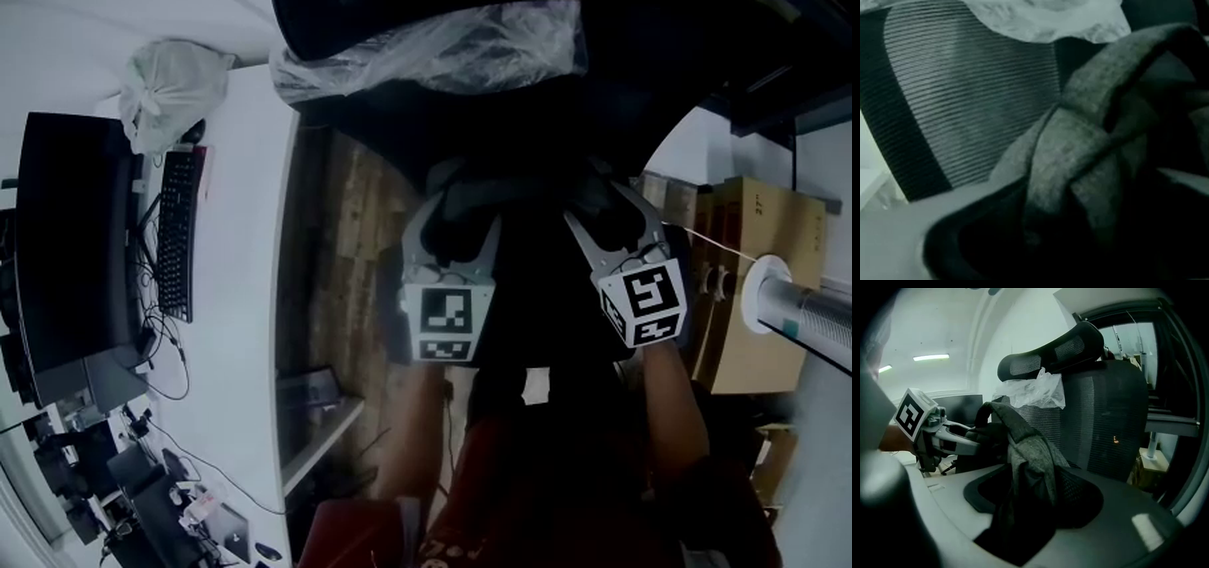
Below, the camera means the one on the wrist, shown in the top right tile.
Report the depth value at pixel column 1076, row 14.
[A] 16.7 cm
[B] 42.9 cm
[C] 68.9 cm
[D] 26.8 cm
[A] 16.7 cm
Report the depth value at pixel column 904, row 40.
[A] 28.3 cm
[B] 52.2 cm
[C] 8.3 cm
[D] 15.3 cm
[D] 15.3 cm
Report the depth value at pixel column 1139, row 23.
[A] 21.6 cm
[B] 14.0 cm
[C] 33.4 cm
[A] 21.6 cm
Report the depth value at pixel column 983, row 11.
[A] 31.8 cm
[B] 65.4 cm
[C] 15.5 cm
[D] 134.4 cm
[C] 15.5 cm
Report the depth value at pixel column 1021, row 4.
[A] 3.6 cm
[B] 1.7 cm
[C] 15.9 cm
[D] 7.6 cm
[C] 15.9 cm
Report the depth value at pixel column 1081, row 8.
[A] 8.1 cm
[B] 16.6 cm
[B] 16.6 cm
